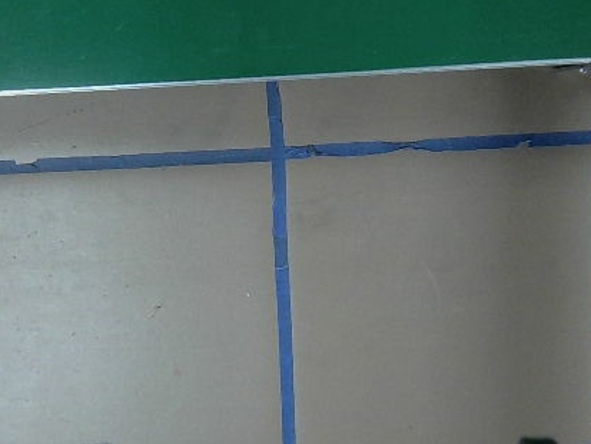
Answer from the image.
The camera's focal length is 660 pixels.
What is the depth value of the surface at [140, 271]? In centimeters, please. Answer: Roughly 51.8 centimeters
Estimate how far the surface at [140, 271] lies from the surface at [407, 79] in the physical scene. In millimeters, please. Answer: Roughly 254 millimeters
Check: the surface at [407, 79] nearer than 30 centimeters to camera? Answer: No
